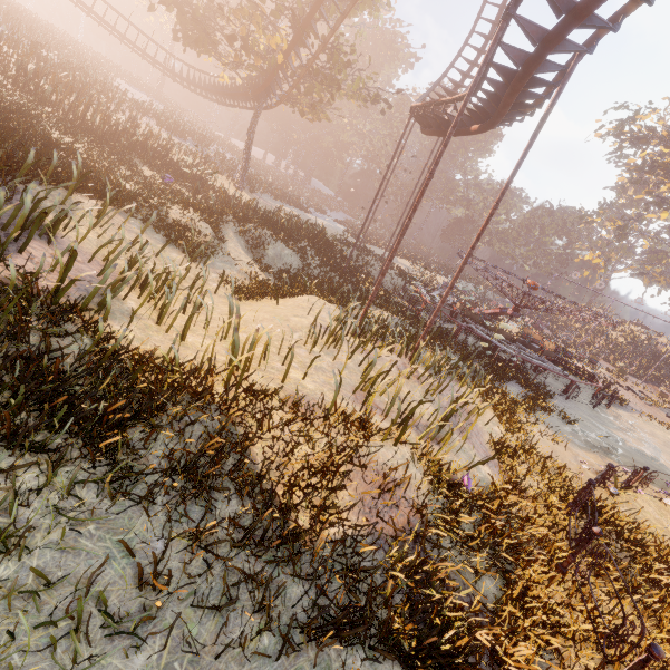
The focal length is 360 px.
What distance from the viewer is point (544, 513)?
27.0 feet

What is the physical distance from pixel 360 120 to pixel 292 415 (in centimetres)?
8186

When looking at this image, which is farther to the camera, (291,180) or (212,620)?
(291,180)

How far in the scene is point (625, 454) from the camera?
44.6ft

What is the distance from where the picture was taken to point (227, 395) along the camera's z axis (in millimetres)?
5579

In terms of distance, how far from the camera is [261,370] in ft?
23.0

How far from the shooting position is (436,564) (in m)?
4.57

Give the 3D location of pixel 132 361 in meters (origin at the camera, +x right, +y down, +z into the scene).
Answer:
(-2.99, 0.39, 5.25)

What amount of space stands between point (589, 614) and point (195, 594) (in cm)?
593

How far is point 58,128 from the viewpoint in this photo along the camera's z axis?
46.0 feet

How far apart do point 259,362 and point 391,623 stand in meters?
4.66

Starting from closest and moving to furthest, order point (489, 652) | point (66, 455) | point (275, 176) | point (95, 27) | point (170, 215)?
point (66, 455), point (489, 652), point (170, 215), point (275, 176), point (95, 27)

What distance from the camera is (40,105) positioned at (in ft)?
48.4

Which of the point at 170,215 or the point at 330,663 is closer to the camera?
the point at 330,663

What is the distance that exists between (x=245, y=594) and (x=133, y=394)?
8.82ft

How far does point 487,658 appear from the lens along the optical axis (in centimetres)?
462

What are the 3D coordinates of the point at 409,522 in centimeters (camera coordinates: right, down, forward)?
(104, 260, 498)

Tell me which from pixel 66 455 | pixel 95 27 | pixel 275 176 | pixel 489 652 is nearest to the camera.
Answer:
pixel 66 455

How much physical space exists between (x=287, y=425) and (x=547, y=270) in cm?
7849

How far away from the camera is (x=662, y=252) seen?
53261 millimetres

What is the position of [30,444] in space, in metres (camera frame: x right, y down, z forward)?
(-2.86, 1.02, 3.34)

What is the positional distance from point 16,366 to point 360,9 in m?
30.7

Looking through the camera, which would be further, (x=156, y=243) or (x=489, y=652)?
(x=156, y=243)
